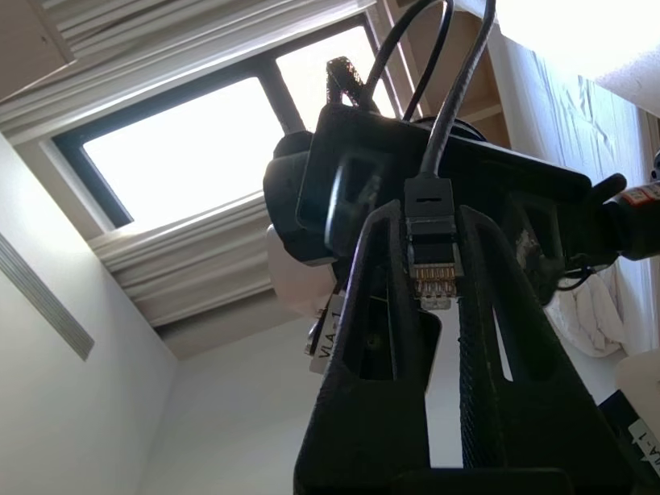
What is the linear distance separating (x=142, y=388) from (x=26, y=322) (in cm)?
92.4

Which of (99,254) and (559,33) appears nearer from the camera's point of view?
(559,33)

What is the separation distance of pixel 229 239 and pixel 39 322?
115.1cm

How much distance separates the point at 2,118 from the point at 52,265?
87.5 centimetres

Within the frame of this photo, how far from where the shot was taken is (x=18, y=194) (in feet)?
10.374

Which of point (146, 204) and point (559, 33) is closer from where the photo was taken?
point (559, 33)

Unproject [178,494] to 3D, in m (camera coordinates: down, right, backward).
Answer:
(1.400, -0.848, -3.074)

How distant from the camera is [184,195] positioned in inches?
139.27

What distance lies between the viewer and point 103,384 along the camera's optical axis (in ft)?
10.877

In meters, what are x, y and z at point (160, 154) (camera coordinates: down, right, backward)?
(-0.593, -1.059, -3.418)

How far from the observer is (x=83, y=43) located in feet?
9.580

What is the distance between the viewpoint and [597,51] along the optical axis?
0.696 metres

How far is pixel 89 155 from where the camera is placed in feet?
11.281

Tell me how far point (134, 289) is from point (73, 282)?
0.468 metres

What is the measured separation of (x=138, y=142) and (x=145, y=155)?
8.9cm

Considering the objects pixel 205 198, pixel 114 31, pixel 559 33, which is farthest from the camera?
pixel 205 198

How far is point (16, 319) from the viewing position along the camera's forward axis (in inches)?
114.53

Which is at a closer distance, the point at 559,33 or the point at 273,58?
the point at 559,33

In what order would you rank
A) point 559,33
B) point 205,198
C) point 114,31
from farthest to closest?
1. point 205,198
2. point 114,31
3. point 559,33

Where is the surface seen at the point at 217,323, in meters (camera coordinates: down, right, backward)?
(0.555, -0.812, -3.937)

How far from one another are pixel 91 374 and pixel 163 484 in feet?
2.542

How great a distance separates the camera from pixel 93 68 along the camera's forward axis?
300.5 centimetres

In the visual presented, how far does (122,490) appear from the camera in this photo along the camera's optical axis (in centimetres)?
320.0
